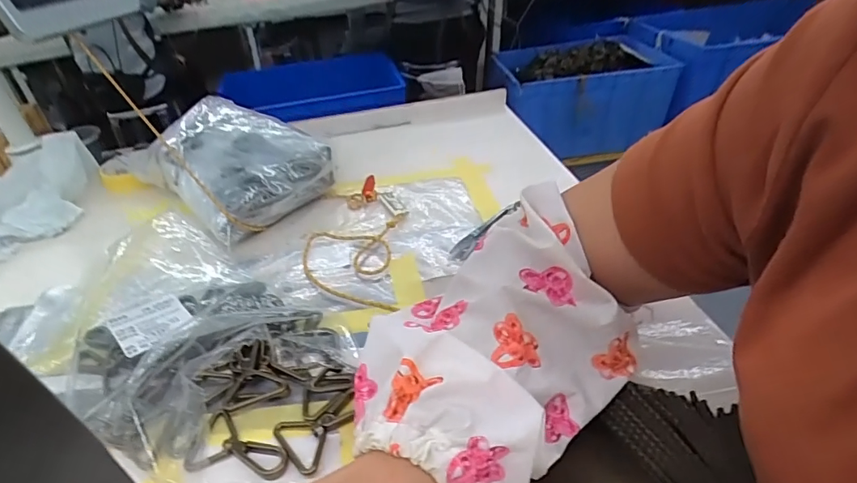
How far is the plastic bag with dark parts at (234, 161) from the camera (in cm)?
52.2
